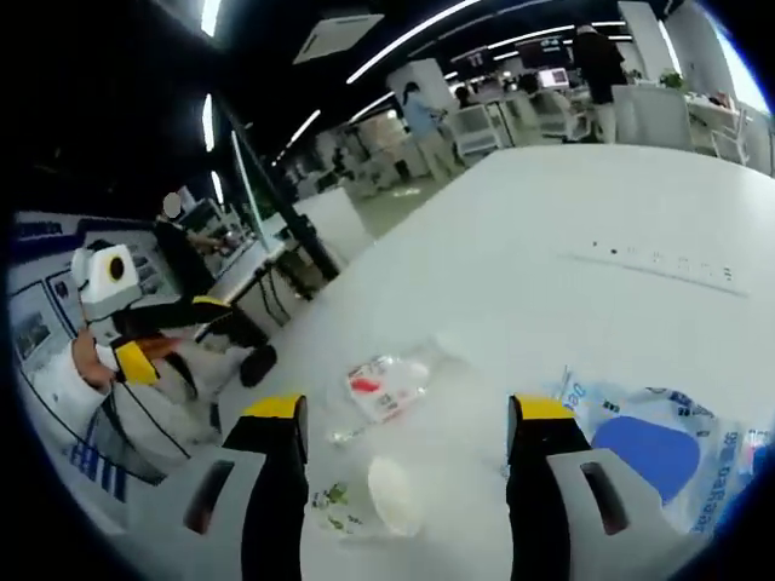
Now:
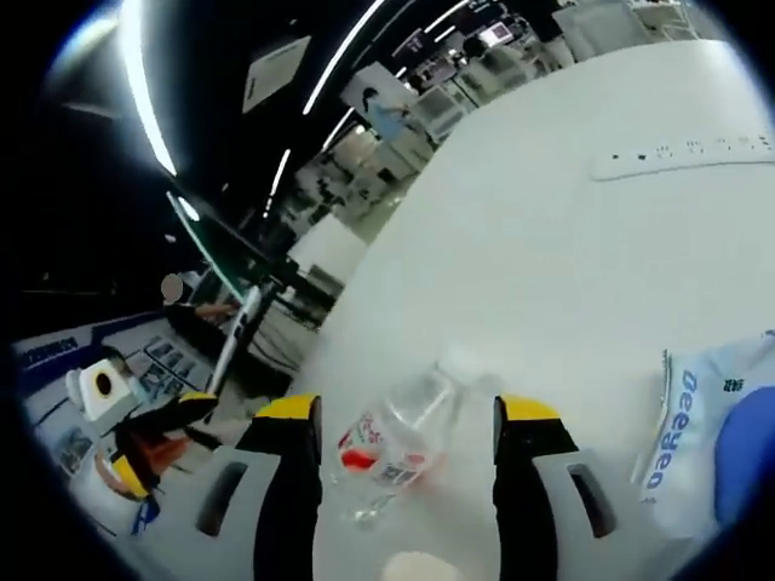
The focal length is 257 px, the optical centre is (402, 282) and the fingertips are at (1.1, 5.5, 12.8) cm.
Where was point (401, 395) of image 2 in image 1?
[391, 354]
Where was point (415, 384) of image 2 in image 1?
[402, 349]
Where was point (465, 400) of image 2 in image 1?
[441, 367]
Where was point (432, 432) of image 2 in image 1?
[416, 382]
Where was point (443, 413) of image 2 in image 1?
[426, 371]
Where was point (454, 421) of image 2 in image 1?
[429, 380]
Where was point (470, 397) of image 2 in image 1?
[445, 366]
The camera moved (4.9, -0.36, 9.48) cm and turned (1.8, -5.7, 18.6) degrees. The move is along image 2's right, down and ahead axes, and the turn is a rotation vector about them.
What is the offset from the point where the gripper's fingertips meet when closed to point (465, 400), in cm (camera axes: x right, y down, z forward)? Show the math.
Same point in image 1: (441, 367)
Lens distortion: too large to triangulate
Estimated depth ≈ 17.1 cm
Right of the camera ≈ 4.7 cm
Down from the camera ≈ 8.7 cm
From the fingertips = (right, down, depth) − fingertips = (4.7, 8.7, 17.1) − (1.1, 5.5, 12.8) = (3.6, 3.2, 4.3) cm
Would the fingertips close on that exact spot? no
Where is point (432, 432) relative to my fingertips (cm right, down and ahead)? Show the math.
Same point in image 1: (416, 382)
Lens distortion: too large to triangulate
Estimated depth ≈ 13.9 cm
Right of the camera ≈ 1.9 cm
Down from the camera ≈ 9.3 cm
From the fingertips = (right, down, depth) − fingertips = (1.9, 9.3, 13.9) − (1.1, 5.5, 12.8) = (0.8, 3.8, 1.1) cm
Would the fingertips close on that exact spot? no
